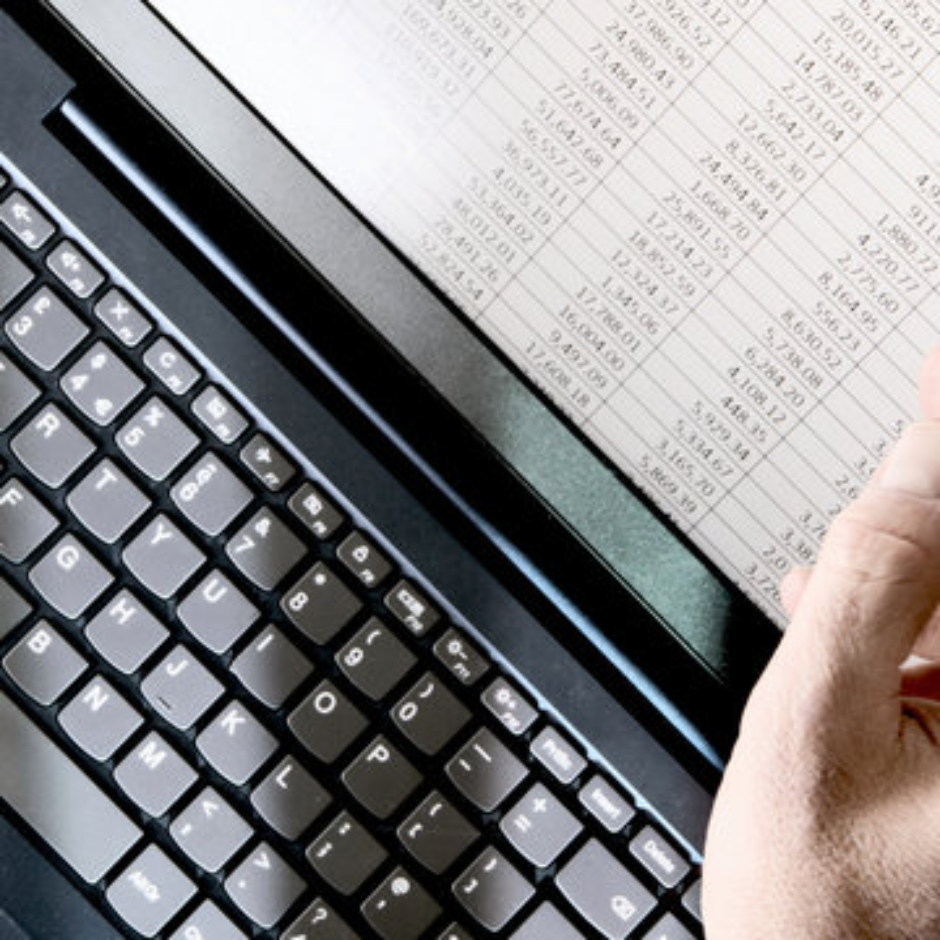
**Question:** Does a 3.1 cm opening suffice to grasp the keyboard key at 265,886 across its width?
**Answer:** Yes

**Question:** Find the depth of the keyboard key at 265,886. (Unit: cm) Round it.
**Answer:** Roughly 54 cm

